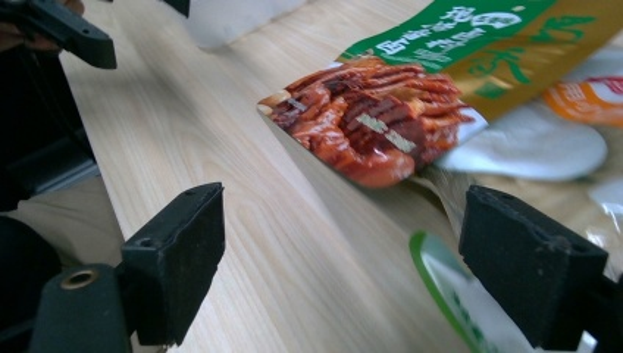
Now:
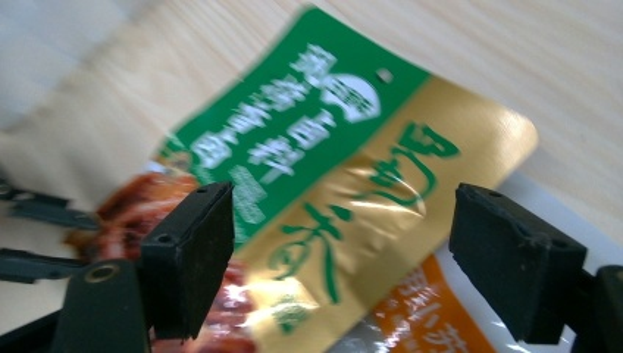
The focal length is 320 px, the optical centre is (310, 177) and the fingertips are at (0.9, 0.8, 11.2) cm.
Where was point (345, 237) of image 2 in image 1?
[523, 58]
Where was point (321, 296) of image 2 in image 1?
[513, 81]
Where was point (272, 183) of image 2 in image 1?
[450, 50]
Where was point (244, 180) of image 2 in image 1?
[425, 53]
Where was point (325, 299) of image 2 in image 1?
[517, 82]
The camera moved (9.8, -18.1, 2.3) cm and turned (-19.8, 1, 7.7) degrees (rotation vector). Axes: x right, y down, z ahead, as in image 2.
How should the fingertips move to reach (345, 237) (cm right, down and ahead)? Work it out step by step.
In image 1: (523, 58)
Lens distortion: small
With the camera's turn undone = (523, 58) rotated by (19.8, -1, -7.7) degrees = (536, -128)
Parallax in y = -128 - 237 = -365 px
Pixels from centre = -128 - 177 = -305 px
Depth = (focal length * move down - pixels from centre * move ahead) / parallax = (320 * (-18.1) - (-305) * 2.3) / (-365) = (-5792 - (-701.5)) / (-365) = -5090.5 / (-365) = 13.9 cm
Right of the camera = (x - centre x) * depth / focal length = (345 - 310) * 13.9 / 320 = 1.5 cm
Down from the camera = (y - centre y) * depth / focal length = (237 - 177) * 13.9 / 320 = 2.6 cm
From the fingertips = (right, down, depth) - fingertips = (1.5, 2.6, 13.9) - (0.9, 0.8, 11.2) = (0.6, 1.8, 2.7) cm
Between the fingers? no
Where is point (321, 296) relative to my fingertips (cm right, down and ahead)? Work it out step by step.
In image 1: (513, 81)
Lens distortion: small
With the camera's turn undone = (513, 81) rotated by (19.8, -1, -7.7) degrees = (521, -92)
Parallax in y = -92 - 296 = -388 px
Pixels from centre = -92 - 177 = -269 px
Depth = (focal length * move down - pixels from centre * move ahead) / parallax = (320 * (-18.1) - (-269) * 2.3) / (-388) = (-5792 - (-618.7)) / (-388) = -5173.3 / (-388) = 13.3 cm
Right of the camera = (x - centre x) * depth / focal length = (321 - 310) * 13.3 / 320 = 0.5 cm
Down from the camera = (y - centre y) * depth / focal length = (296 - 177) * 13.3 / 320 = 4.9 cm
From the fingertips = (right, down, depth) - fingertips = (0.5, 4.9, 13.3) - (0.9, 0.8, 11.2) = (-0.4, 4.1, 2.1) cm
Between the fingers? no
